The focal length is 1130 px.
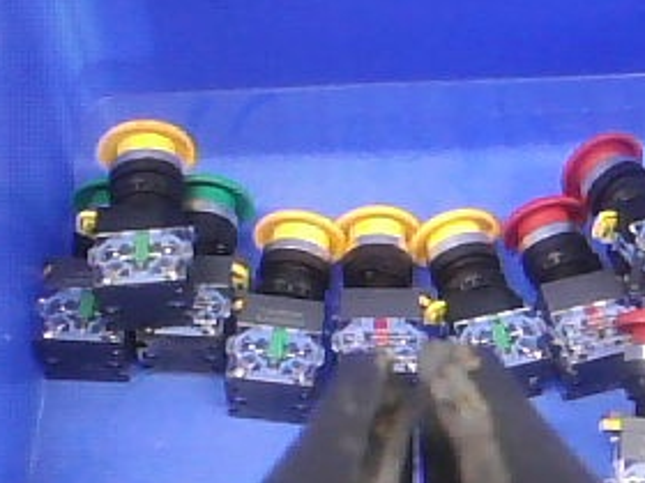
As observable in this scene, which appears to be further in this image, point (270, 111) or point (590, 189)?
point (270, 111)

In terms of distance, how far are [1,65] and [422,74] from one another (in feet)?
0.685

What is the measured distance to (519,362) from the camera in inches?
16.78

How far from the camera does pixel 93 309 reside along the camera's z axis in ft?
1.439

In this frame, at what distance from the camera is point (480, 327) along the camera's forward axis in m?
0.432

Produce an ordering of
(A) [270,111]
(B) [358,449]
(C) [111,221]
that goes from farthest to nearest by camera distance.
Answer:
1. (A) [270,111]
2. (C) [111,221]
3. (B) [358,449]

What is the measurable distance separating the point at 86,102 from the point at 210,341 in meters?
0.157

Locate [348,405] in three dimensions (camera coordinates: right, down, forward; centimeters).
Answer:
(0.3, 1.6, 10.9)

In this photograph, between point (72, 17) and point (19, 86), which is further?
point (72, 17)

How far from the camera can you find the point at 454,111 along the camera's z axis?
54.0 cm

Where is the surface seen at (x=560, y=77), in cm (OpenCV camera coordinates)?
(11.8, -8.2, 55.0)

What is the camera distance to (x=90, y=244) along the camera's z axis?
0.449 m

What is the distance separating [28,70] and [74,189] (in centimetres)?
7.3

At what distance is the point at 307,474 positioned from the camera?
9.5cm

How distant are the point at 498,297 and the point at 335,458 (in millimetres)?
349

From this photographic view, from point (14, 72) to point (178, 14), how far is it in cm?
10.0

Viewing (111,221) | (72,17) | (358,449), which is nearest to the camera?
(358,449)

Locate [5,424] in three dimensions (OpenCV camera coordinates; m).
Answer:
(-0.109, 0.063, 0.408)

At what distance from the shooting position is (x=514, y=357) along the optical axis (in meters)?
0.427

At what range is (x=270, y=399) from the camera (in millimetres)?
431

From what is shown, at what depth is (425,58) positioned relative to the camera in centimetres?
53.9

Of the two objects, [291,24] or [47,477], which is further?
[291,24]
